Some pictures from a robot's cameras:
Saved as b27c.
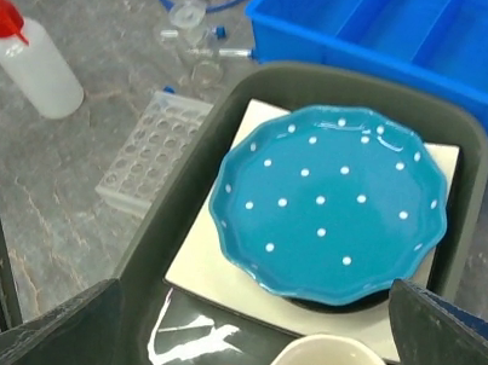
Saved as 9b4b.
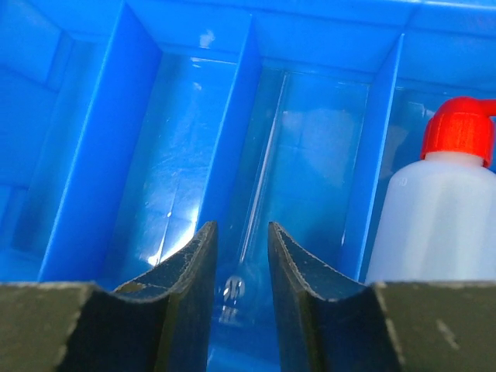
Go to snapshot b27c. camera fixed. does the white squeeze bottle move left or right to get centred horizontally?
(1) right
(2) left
1
